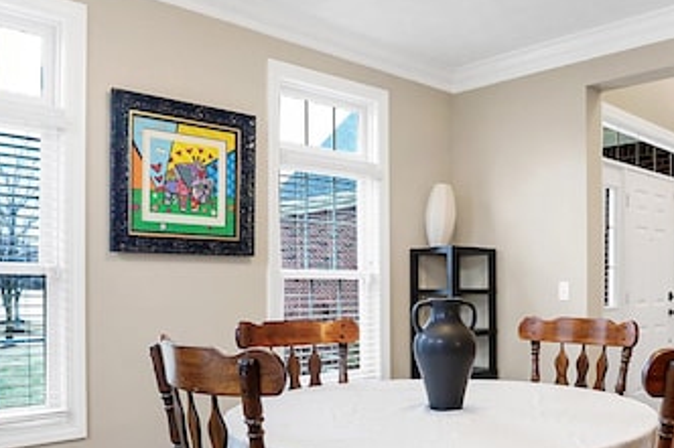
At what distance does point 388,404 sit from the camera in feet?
6.89

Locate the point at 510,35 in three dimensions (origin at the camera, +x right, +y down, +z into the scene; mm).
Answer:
(1107, -1187, 4193)

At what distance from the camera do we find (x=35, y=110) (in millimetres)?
3211

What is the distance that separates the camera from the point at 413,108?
15.6 feet

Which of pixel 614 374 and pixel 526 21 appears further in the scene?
pixel 614 374

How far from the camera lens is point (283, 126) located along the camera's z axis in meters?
4.15

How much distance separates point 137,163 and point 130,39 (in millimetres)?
609

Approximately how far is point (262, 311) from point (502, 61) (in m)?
2.37

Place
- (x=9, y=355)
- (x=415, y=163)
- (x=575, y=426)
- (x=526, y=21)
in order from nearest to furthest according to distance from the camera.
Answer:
1. (x=575, y=426)
2. (x=9, y=355)
3. (x=526, y=21)
4. (x=415, y=163)

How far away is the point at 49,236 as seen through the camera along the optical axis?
326cm

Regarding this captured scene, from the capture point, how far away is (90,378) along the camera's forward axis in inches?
128

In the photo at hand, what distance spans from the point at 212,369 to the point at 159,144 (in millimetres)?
2208

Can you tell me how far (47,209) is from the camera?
3.28m

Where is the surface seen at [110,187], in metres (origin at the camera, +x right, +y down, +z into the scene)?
(-1.05, -0.16, 3.37)

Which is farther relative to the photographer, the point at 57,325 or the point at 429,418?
the point at 57,325

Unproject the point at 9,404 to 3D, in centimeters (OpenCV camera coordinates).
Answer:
(-143, 81, 313)

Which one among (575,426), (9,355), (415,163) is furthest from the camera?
(415,163)

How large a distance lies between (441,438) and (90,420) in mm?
2172

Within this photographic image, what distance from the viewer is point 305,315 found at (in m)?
4.14

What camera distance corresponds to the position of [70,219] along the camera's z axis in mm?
3261

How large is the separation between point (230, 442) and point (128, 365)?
5.61ft

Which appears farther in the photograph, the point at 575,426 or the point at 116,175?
the point at 116,175

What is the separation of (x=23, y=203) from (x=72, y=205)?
19 centimetres
